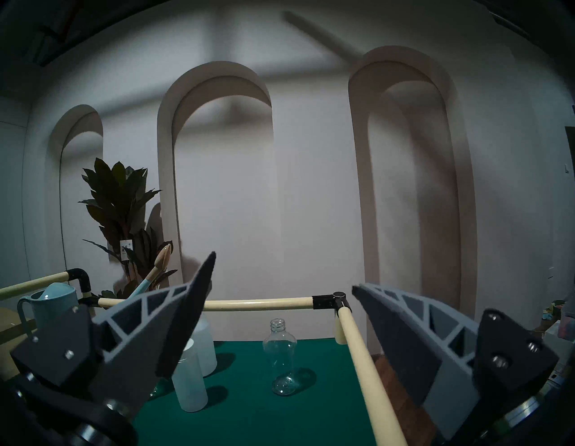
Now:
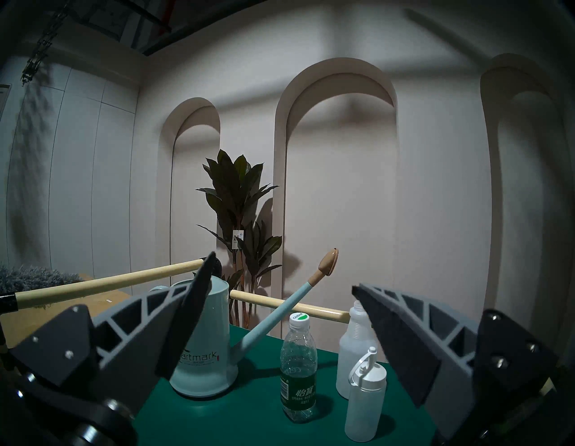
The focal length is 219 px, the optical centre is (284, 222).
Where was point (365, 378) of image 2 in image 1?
hidden
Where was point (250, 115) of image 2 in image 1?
[132, 120]
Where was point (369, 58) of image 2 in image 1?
[245, 62]
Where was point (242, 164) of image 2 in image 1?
[120, 171]
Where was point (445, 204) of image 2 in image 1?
[318, 193]
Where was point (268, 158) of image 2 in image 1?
[153, 162]
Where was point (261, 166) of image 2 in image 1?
[143, 171]
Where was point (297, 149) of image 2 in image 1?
[185, 152]
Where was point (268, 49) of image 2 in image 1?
[152, 53]
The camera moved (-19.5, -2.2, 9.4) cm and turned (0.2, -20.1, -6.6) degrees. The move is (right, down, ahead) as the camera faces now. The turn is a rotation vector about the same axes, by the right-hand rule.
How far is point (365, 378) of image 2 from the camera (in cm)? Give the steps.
Same point in image 1: hidden, so can't triangulate
Depth ≈ 27.4 cm
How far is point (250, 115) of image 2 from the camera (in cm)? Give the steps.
Same point in image 1: (132, 120)
Lens distortion: too large to triangulate
Depth ≈ 158.5 cm
